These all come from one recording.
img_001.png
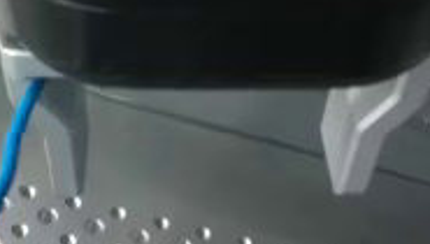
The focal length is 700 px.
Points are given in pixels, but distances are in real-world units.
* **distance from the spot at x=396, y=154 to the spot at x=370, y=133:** 257 mm.
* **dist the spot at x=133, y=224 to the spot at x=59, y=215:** 33 mm.
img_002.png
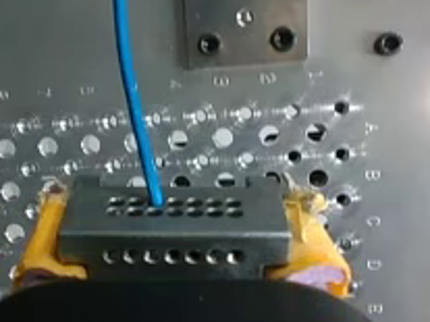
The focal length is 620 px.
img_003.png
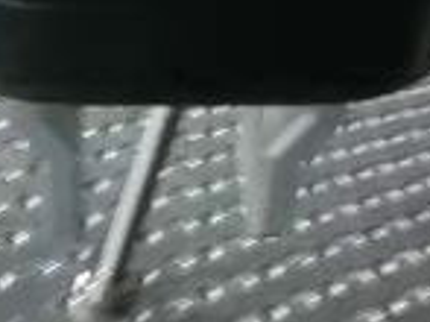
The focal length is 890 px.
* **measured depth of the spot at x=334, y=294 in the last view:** 285 mm.
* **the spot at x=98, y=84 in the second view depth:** 281 mm.
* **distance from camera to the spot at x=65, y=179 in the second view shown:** 288 mm.
